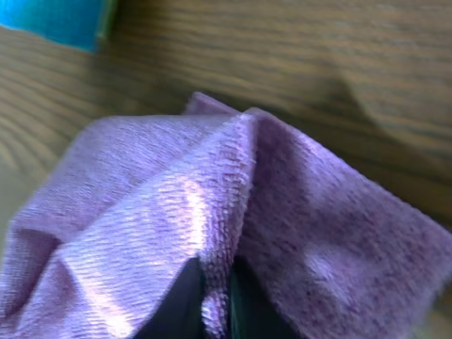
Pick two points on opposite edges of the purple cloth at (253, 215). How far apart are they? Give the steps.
Actual size ≈ 17.6 cm
Edges: (16, 215), (427, 216)
Size in the image = sqrt((427 - 16)^2 + (216 - 215)^2) = 411 px
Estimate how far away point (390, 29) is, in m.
0.114
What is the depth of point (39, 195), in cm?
15.5
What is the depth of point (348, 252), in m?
0.102
